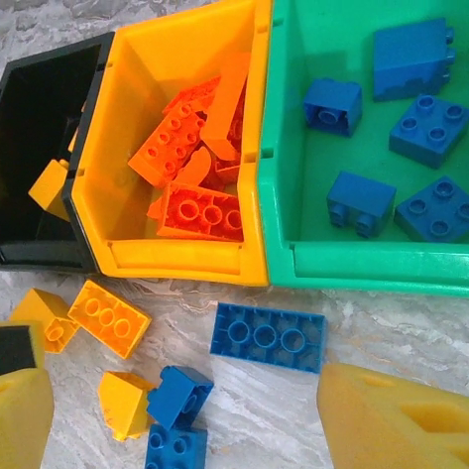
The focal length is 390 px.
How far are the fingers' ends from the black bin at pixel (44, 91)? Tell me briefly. About 0.346 metres straight-line.
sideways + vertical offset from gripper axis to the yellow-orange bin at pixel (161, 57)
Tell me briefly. It's 0.015 metres to the left and 0.072 metres up.
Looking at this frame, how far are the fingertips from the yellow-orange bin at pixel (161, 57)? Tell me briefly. 0.270 metres away.
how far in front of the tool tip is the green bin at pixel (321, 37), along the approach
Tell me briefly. Looks like 0.221 metres.
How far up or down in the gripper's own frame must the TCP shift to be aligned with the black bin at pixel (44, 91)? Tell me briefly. Move the gripper 0.042 metres up.
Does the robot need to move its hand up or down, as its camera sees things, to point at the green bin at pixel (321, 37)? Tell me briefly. Shift up.
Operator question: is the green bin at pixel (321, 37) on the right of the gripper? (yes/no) yes
